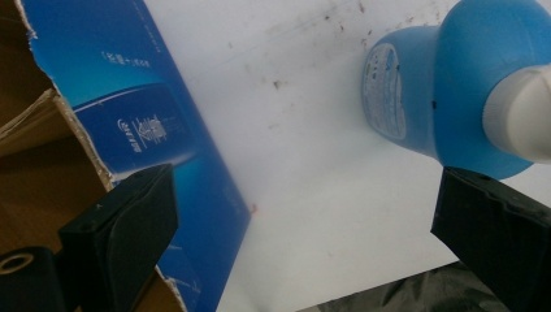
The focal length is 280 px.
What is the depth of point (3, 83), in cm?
20.7
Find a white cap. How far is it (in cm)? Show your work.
Location: (517, 108)
Edge pixels: (517, 70), (517, 155)
Span in pixels = 155 - 70 = 85 px
Real span ≈ 3.0 cm
Depth = focal length * real span / span in pixels = 280 * 3.0 / 85 = 9.9 cm
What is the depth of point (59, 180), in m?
0.215
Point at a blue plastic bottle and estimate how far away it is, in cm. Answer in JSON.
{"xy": [437, 68], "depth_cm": 12.3}
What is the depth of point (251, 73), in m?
0.277
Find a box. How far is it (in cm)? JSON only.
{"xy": [112, 121], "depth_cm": 15.4}
